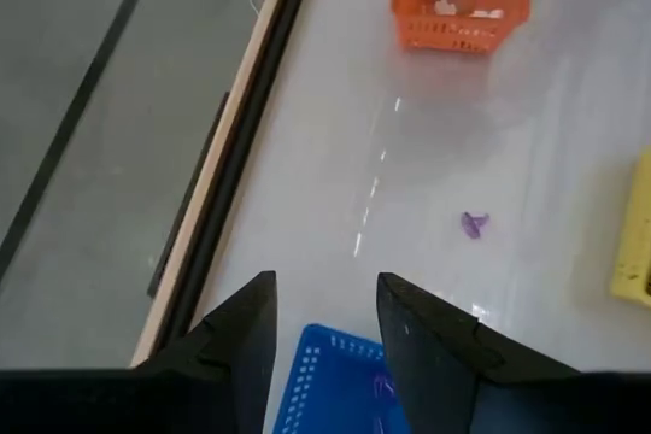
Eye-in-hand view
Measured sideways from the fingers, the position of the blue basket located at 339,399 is 1.0 in right.
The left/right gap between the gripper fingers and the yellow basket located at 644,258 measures 8.9 in right.
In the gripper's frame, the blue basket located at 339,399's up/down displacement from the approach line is 7.2 in down.
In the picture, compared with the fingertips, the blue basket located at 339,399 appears lower.
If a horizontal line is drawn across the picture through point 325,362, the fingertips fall above it.
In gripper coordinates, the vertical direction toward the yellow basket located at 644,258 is down.
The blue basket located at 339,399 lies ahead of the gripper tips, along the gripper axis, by 5.7 in.
